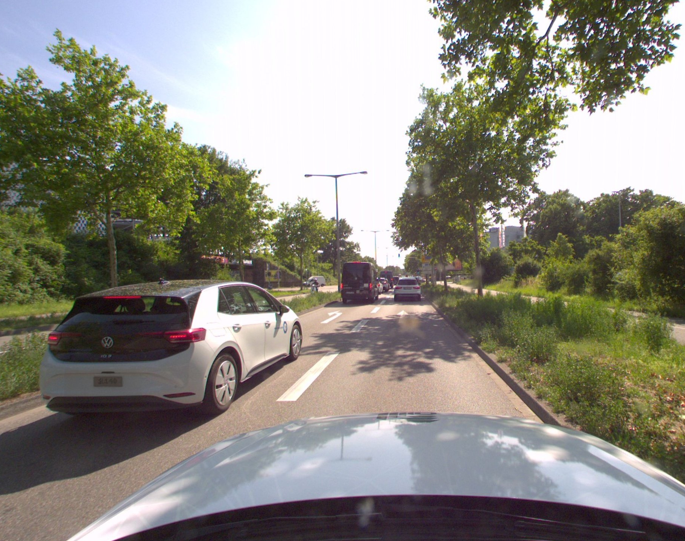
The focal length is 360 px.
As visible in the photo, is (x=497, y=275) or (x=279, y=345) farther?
(x=497, y=275)

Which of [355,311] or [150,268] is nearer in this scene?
[355,311]

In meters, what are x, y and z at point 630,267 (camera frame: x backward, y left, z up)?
(-14.24, -12.66, 0.12)

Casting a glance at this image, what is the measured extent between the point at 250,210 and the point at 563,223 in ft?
229

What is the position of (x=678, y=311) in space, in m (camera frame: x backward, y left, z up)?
(-10.88, -11.56, -1.40)

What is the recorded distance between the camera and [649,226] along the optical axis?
12189 millimetres

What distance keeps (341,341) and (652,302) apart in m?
13.1

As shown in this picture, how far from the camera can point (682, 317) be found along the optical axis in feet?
34.8

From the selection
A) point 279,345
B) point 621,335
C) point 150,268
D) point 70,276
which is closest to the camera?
point 279,345

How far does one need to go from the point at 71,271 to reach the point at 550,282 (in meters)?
38.2

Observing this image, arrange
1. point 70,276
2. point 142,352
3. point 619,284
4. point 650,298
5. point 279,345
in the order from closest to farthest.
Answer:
point 142,352 → point 279,345 → point 650,298 → point 619,284 → point 70,276

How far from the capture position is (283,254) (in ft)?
172

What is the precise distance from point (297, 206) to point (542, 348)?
4915 cm

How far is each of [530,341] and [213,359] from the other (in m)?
4.81

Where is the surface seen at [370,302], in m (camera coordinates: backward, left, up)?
(-24.02, -1.99, -2.05)

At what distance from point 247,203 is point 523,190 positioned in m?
21.8

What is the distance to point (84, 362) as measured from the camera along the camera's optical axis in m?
3.77

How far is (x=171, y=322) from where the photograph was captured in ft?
12.8

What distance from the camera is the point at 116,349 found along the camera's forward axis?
3771mm

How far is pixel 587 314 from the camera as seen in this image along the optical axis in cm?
795

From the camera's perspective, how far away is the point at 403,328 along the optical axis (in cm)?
1106

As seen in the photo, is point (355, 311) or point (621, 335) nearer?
point (621, 335)

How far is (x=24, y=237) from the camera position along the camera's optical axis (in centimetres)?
3523
